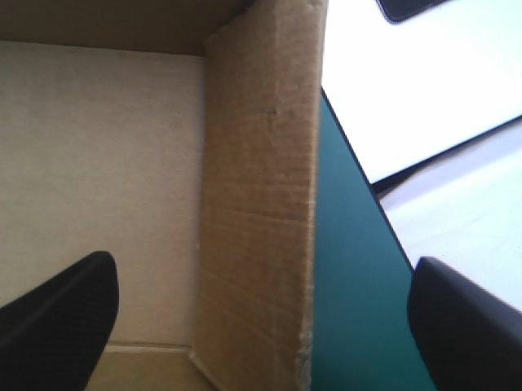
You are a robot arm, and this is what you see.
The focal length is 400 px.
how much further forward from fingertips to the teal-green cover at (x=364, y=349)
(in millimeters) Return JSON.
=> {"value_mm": 90}
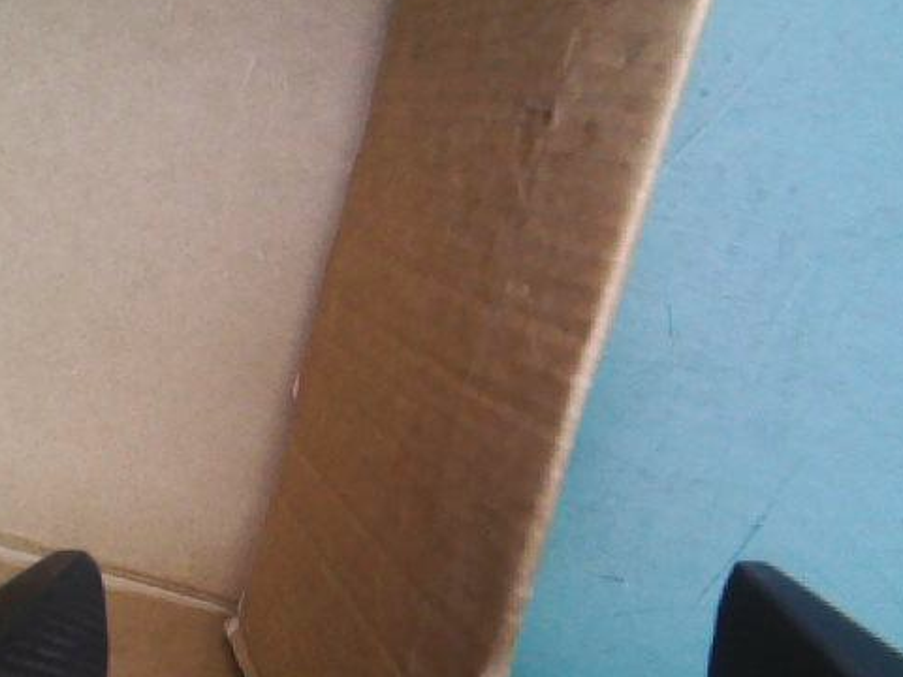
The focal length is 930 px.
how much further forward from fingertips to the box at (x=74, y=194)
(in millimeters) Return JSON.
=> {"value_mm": 125}
